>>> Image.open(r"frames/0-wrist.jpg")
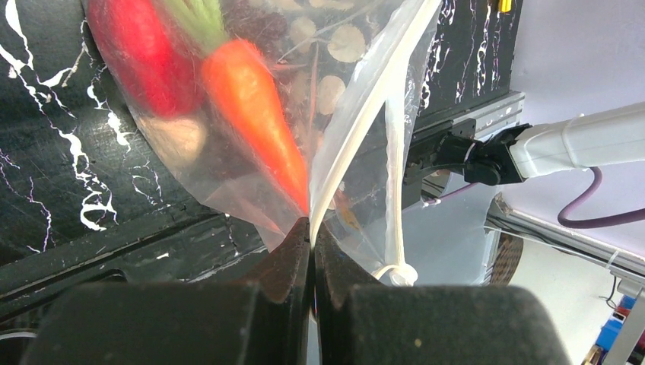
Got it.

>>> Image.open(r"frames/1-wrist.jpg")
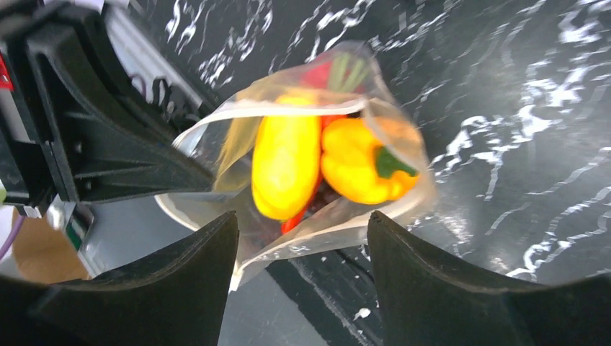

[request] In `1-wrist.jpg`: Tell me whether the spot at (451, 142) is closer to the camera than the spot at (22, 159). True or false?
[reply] false
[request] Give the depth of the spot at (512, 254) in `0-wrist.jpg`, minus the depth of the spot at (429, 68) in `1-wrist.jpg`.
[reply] 98.9 centimeters
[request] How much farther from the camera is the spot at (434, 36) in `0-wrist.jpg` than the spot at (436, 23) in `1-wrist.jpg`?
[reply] 14.0 centimeters
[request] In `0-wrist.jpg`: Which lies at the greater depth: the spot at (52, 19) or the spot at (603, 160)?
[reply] the spot at (603, 160)
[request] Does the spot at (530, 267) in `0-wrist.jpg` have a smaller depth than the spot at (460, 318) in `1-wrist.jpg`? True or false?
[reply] false
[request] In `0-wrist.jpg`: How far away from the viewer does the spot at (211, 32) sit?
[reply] 19.8 centimeters
